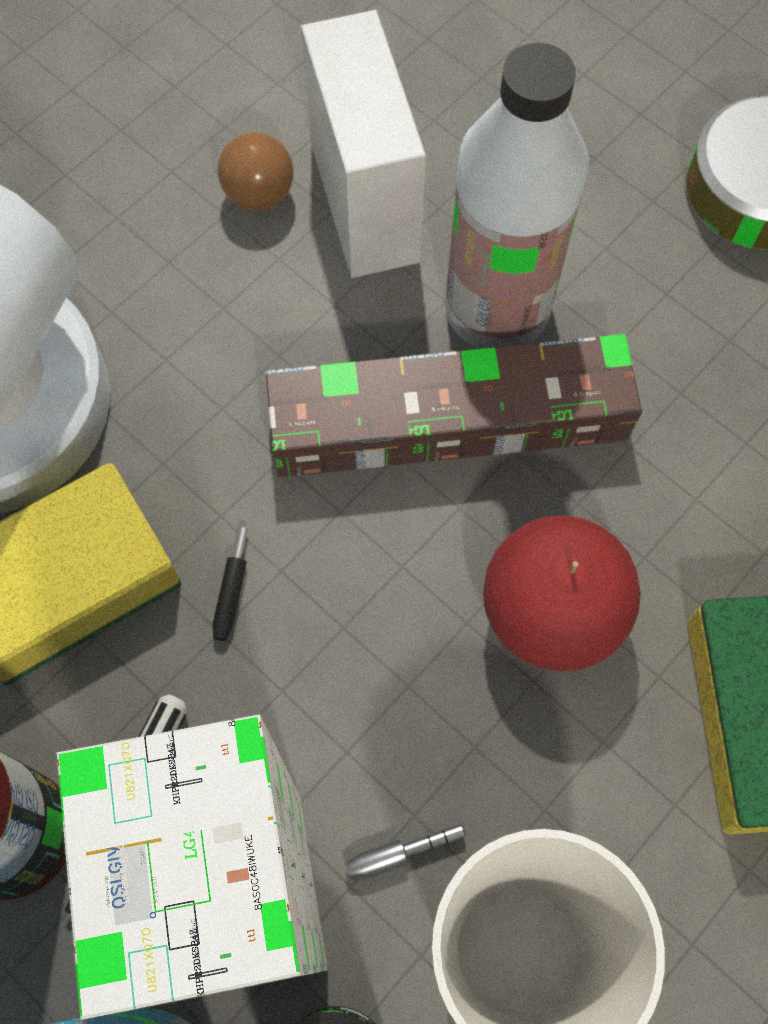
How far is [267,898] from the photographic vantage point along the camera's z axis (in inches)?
13.93

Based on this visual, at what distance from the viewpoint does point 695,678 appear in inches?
22.82

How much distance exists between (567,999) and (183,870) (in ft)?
0.772

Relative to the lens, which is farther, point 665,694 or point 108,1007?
point 665,694

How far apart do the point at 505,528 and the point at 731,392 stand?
5.84 inches

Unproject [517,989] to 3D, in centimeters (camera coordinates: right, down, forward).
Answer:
(6.0, 21.4, 52.5)

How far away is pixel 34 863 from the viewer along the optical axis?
0.506 m

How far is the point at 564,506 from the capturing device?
612 mm

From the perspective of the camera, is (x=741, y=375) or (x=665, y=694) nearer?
(x=665, y=694)

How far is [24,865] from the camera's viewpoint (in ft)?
1.624

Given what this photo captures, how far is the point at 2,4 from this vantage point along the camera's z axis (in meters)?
0.732

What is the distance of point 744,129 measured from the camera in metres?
0.656

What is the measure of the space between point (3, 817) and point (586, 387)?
341 millimetres

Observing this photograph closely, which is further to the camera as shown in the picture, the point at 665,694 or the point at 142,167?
the point at 142,167

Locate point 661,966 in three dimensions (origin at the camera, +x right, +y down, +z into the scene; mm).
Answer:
(102, 167, 429)

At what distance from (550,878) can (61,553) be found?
27.3cm

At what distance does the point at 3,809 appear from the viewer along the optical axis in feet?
1.472

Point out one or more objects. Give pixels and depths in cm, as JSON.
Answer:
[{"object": "ball", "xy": [255, 171], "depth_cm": 64.1}, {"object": "box", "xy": [364, 142], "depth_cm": 57.8}]
